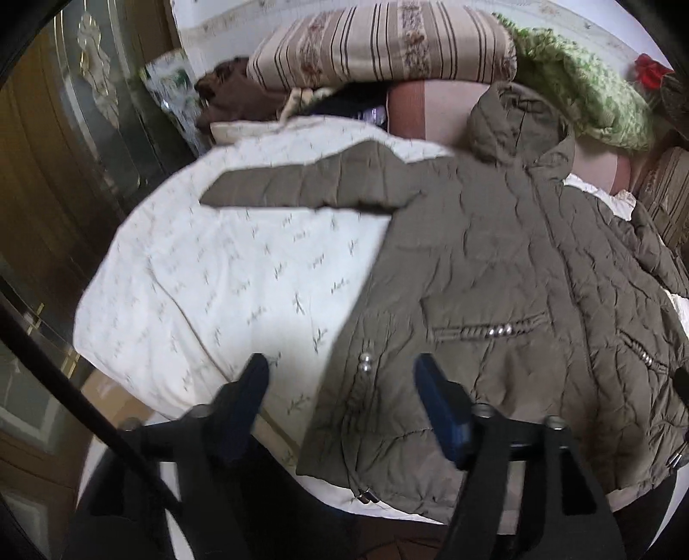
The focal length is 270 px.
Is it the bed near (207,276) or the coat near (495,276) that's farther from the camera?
the bed

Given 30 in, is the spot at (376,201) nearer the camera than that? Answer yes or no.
yes

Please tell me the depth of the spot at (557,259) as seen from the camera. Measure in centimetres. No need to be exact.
27 cm

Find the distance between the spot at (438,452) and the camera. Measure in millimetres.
161 mm

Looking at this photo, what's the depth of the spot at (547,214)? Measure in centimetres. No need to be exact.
34 cm

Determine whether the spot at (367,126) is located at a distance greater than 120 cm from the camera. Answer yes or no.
no

